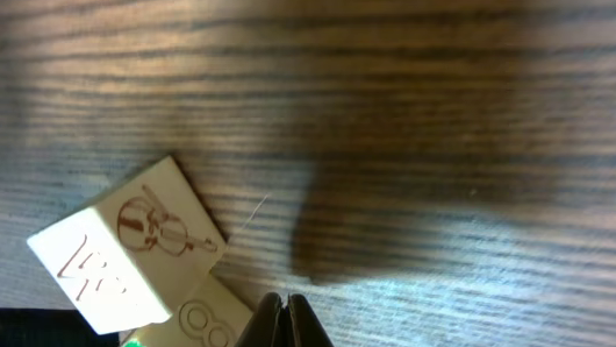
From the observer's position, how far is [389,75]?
2.95 inches

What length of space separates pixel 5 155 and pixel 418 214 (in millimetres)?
133

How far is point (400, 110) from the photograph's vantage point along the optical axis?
7.7 cm

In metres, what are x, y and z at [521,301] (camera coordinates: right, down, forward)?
(0.048, 0.029, 0.087)

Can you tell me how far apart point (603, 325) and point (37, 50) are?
152 mm

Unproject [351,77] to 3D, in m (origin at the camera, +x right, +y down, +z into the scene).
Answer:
(0.009, -0.019, 0.077)

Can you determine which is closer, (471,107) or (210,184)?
(471,107)

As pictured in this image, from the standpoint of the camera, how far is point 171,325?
9.5cm

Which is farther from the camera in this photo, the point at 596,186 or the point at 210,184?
the point at 210,184

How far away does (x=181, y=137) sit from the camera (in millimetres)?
96

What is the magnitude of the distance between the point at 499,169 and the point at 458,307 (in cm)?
3.7

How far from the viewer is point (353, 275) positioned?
9.8cm

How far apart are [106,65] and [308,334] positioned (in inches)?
3.18

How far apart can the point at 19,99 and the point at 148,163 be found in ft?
0.154

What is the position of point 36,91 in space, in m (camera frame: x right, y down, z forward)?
(-0.079, -0.024, 0.104)

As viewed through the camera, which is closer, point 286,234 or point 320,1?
point 320,1

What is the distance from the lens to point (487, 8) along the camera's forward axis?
66 mm

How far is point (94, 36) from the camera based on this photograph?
0.090 meters

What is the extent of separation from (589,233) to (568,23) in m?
0.040

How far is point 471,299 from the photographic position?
0.091 m

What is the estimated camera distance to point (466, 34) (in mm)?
68
